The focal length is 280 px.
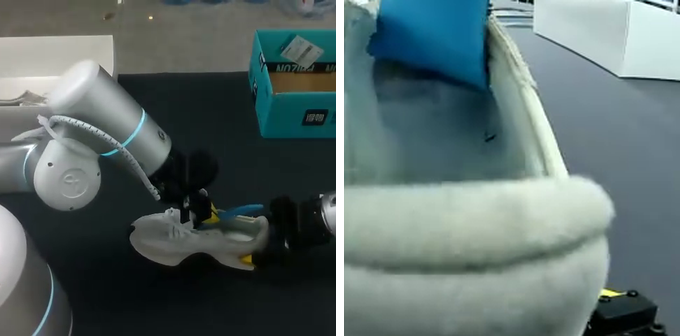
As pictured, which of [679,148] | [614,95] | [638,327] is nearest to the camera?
[638,327]

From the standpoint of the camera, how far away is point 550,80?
39.5 centimetres

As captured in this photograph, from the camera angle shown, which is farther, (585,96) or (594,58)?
(594,58)

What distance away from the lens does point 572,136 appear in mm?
270

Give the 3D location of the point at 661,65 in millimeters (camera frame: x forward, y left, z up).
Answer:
(455, -301, 198)

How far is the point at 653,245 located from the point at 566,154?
0.112 m

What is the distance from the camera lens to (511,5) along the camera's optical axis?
1537 millimetres

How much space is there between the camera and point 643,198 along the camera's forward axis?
8.06 inches

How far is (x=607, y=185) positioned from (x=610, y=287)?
9.1cm

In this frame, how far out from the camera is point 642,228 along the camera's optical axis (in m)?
0.180

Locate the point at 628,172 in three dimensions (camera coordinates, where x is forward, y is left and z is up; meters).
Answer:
(0.230, -0.105, -0.003)

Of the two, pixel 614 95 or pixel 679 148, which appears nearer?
pixel 679 148

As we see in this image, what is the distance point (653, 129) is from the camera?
0.986 ft

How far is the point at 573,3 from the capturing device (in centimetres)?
49.4

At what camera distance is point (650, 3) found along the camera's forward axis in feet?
9.110

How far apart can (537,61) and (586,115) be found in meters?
0.210

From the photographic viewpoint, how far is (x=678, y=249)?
0.166 meters

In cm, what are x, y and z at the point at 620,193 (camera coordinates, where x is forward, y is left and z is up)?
(20.8, -8.8, -1.9)

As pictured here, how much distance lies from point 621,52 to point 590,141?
0.257m

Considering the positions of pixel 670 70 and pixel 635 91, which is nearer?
pixel 635 91

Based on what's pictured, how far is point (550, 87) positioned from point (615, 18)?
0.200 metres

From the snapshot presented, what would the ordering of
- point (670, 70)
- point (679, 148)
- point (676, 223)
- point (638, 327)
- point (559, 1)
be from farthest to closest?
point (559, 1) → point (670, 70) → point (679, 148) → point (676, 223) → point (638, 327)

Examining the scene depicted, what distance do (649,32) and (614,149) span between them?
30.1 centimetres
